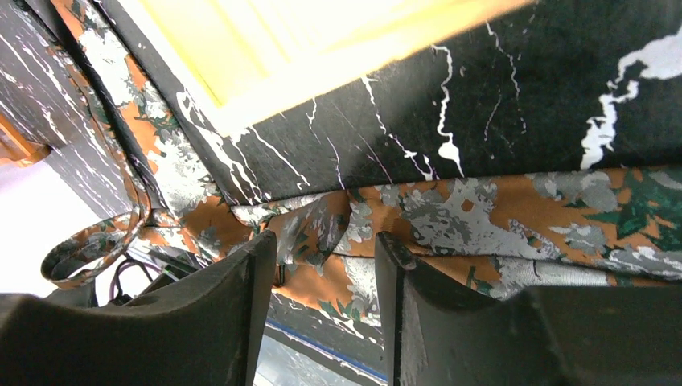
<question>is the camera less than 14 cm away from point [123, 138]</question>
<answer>no</answer>
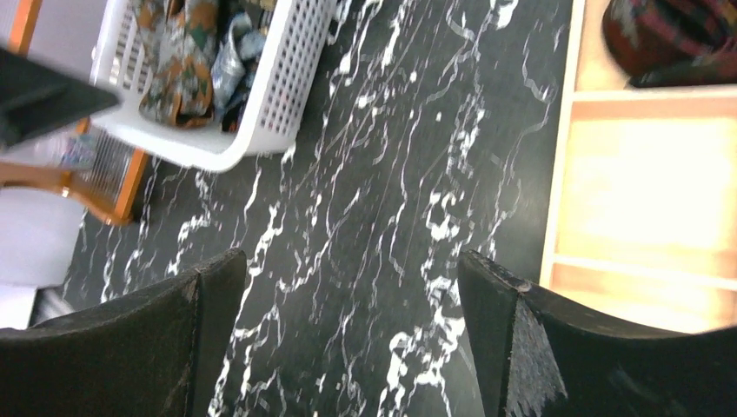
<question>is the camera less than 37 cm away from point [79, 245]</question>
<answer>no</answer>
